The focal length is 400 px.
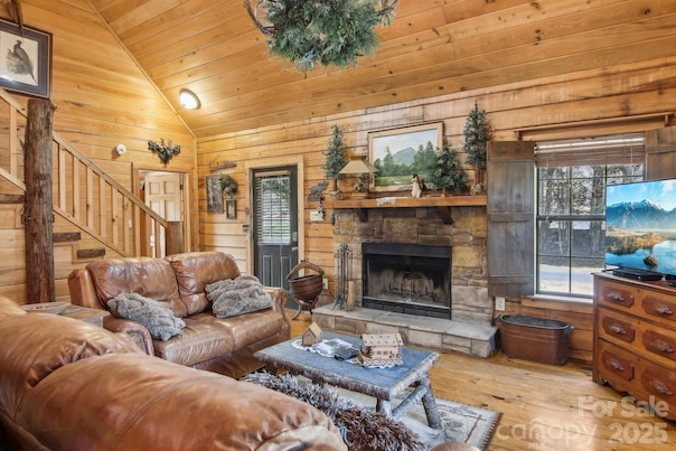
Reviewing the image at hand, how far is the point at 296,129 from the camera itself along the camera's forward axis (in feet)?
17.5

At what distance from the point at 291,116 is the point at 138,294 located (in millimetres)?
3118

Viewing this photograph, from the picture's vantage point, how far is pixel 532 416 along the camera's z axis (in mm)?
2610

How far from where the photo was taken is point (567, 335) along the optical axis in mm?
3530

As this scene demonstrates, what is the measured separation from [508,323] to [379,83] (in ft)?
9.03

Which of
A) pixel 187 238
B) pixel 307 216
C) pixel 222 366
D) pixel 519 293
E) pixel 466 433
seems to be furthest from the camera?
pixel 187 238

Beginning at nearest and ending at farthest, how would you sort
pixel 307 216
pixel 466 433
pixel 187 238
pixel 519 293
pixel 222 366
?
pixel 466 433, pixel 222 366, pixel 519 293, pixel 307 216, pixel 187 238

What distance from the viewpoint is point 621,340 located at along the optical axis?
289cm

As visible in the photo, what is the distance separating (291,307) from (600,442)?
3.87 m

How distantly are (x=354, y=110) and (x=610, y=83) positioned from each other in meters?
2.52

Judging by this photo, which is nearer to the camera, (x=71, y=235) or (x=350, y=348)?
(x=350, y=348)

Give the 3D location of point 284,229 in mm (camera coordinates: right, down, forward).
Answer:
(-736, 61, 5571)

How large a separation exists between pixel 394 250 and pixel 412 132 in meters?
1.30

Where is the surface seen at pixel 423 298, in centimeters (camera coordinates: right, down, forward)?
(94, 80, 445)

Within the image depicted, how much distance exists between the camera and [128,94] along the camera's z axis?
217 inches

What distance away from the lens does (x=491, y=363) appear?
352cm

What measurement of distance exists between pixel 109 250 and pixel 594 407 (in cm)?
469

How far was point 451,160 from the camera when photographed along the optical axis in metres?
3.99

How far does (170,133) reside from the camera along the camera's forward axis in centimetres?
609

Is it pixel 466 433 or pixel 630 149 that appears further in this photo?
pixel 630 149

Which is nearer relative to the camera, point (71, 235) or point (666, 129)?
point (666, 129)

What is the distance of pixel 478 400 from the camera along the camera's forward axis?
284cm

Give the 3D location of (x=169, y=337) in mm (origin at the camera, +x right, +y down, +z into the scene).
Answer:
(-1172, 779, 2801)
